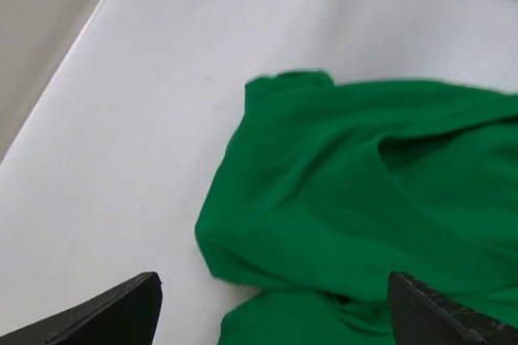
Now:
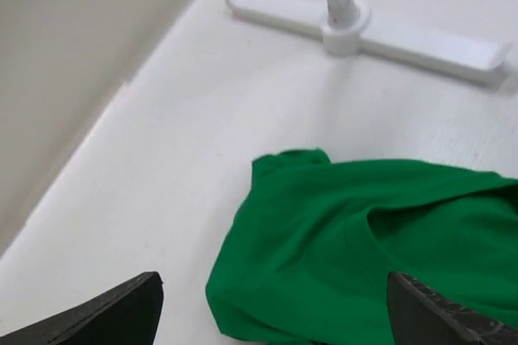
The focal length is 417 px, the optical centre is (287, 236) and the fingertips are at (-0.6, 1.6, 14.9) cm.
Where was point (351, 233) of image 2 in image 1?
[359, 166]
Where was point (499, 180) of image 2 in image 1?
out of view
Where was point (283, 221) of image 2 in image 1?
[280, 152]
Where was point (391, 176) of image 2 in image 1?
[406, 99]
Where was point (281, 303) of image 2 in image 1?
[277, 245]
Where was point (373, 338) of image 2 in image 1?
[378, 286]
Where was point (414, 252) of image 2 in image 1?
[431, 188]
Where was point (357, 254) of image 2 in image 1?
[364, 190]
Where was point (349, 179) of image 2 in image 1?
[357, 104]
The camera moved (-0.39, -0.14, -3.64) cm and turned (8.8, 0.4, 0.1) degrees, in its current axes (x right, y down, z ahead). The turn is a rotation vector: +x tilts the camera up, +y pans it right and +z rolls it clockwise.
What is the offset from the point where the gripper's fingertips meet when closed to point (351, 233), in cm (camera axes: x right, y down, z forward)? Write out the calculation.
In image 1: (359, 166)
Lens distortion: small
Corrected for the turn = (359, 166) rotated by (-8.8, -0.4, -0.1) degrees = (355, 231)
Disparity in x = 355 - 351 = 4 px, too small to triangulate
Depth ~ 27.6 cm
Right of the camera = (x - centre x) * depth / focal length = (351 - 287) * 27.6 / 417 = 4.2 cm
Down from the camera = (y - centre y) * depth / focal length = (233 - 236) * 27.6 / 417 = -0.2 cm
Offset = (right, down, depth) - fingertips = (4.2, -0.2, 27.6) - (-0.6, 1.6, 14.9) = (4.8, -1.8, 12.7) cm
Between the fingers? no
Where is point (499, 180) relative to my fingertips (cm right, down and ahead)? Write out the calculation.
In image 1: out of view, so can't triangulate
Depth ~ 29.1 cm
Right of the camera = (x - centre x) * depth / focal length = (499 - 287) * 29.1 / 417 = 14.8 cm
Down from the camera = (y - centre y) * depth / focal length = (180 - 236) * 29.1 / 417 = -3.9 cm
Offset = (right, down, depth) - fingertips = (14.8, -3.9, 29.1) - (-0.6, 1.6, 14.9) = (15.4, -5.5, 14.2) cm
Between the fingers? no
